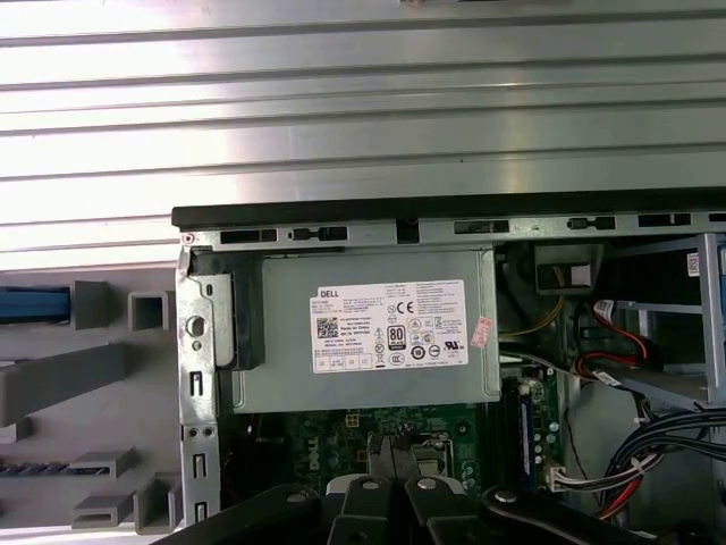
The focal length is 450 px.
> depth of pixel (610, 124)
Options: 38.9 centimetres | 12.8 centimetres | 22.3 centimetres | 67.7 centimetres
38.9 centimetres
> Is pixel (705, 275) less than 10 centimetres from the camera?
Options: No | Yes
No
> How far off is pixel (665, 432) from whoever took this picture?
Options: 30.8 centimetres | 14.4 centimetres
30.8 centimetres
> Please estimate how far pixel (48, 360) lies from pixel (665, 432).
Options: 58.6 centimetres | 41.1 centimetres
41.1 centimetres
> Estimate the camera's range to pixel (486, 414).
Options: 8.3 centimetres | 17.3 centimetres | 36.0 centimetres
36.0 centimetres
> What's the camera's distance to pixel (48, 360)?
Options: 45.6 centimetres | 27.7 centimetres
27.7 centimetres
